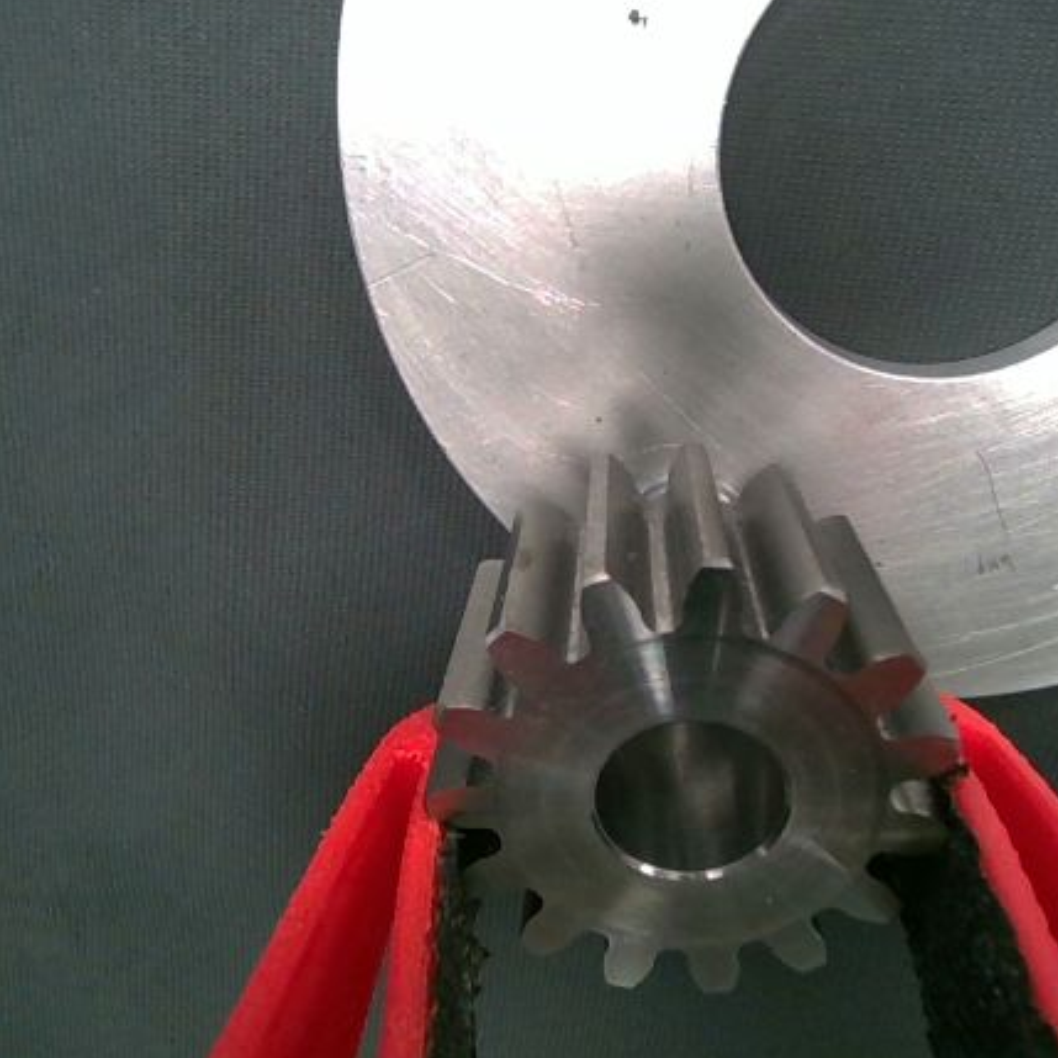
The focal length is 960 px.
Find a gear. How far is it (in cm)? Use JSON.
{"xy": [691, 718], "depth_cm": 7.2}
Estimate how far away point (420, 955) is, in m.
0.06
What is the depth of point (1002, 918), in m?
0.07
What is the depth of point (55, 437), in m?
0.13
